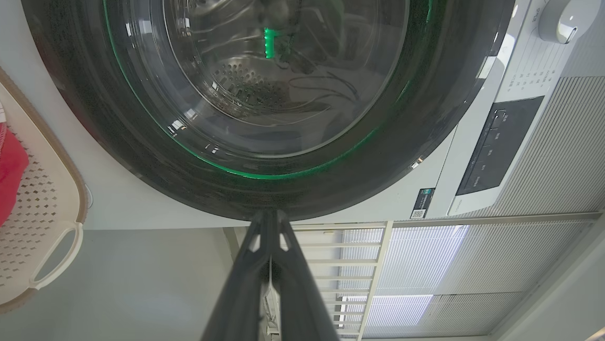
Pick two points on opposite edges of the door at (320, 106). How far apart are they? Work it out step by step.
Physical size ≈ 48.3 cm
Edges: (71, 106), (468, 106)
Size in pixels = 468 − 71 = 397 px
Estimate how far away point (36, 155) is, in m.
0.392
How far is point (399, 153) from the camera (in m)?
0.333
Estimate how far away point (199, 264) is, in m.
1.307
